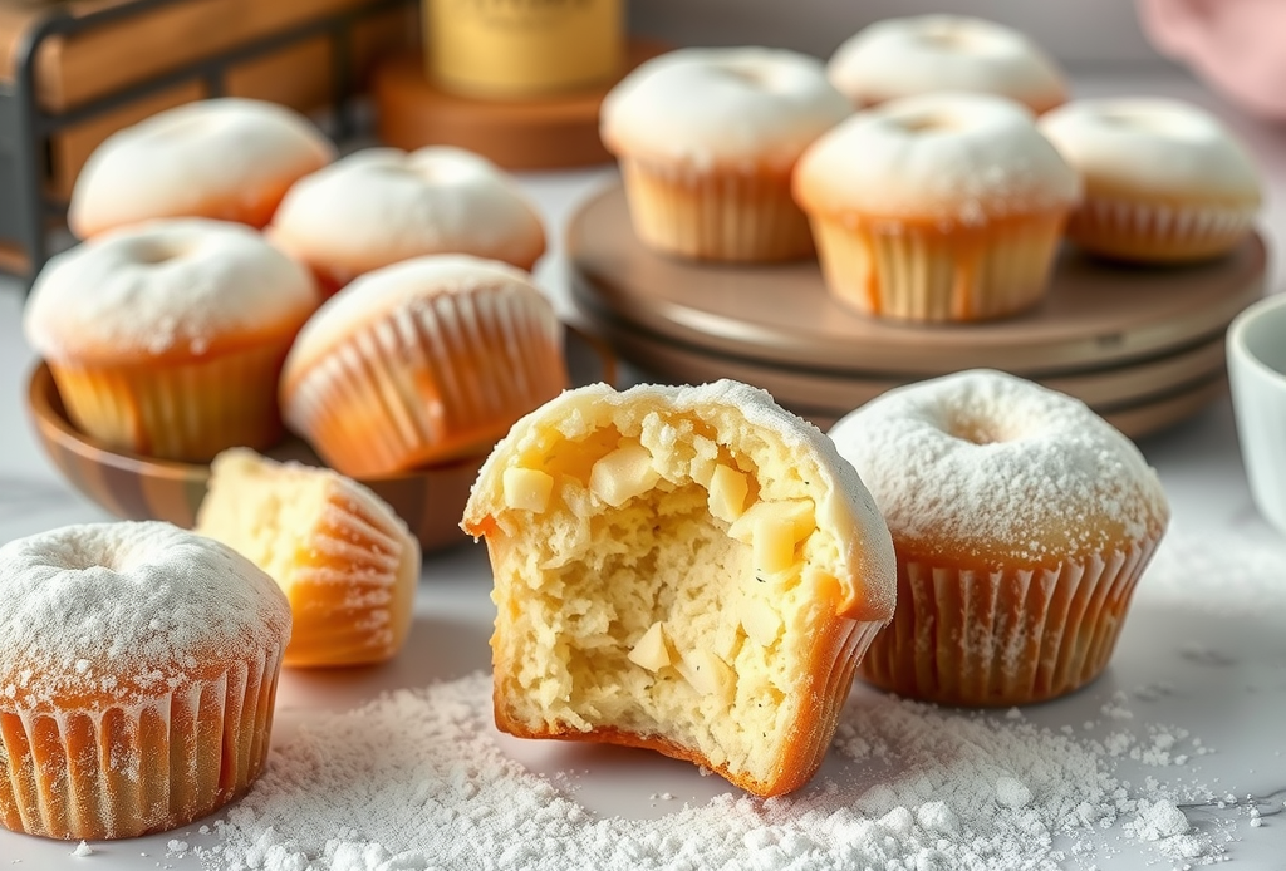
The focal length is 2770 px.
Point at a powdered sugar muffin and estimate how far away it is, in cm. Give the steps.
Location: (682, 579)
Edges: (492, 454), (848, 687)
Size in the image = sqrt((848 - 492)^2 + (687 - 454)^2) = 425 px
Real size: about 7.9 cm
Distance from the camera = focal length * real size / size in the image = 2770 * 7.9 / 425 = 51.5 cm
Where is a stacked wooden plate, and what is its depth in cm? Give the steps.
Location: (865, 357)
Edges: (578, 305), (1221, 345)
Size in the image = sqrt((1221 - 578)^2 + (345 - 305)^2) = 644 px
Real size: about 15.1 cm
Distance from the camera = focal length * real size / size in the image = 2770 * 15.1 / 644 = 64.9 cm
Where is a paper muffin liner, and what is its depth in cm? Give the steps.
Location: (1002, 630)
Edges: (858, 668), (1128, 601)
Size in the image = sqrt((1128 - 858)^2 + (668 - 601)^2) = 278 px
Real size: about 5.4 cm
Distance from the camera = focal length * real size / size in the image = 2770 * 5.4 / 278 = 53.8 cm
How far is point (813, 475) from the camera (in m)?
0.499
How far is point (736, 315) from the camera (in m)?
0.650
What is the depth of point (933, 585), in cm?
53.4
